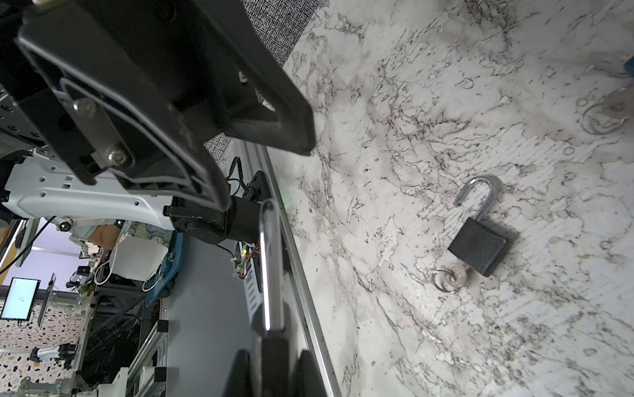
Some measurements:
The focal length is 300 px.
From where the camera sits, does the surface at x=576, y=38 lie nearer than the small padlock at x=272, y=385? no
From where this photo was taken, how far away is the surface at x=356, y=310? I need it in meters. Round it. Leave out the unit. 0.30
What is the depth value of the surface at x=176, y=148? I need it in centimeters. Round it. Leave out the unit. 8
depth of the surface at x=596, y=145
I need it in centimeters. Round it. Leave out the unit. 20
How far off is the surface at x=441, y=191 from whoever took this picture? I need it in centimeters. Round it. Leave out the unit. 27
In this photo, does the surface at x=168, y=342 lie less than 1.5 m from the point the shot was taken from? yes
